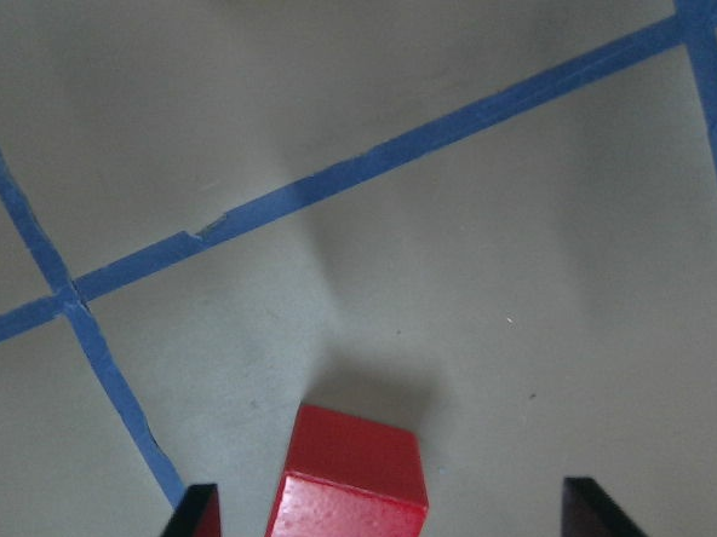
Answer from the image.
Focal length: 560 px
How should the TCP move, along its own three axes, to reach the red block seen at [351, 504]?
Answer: Left 0.4 inches, down 0.6 inches and forward 0.9 inches
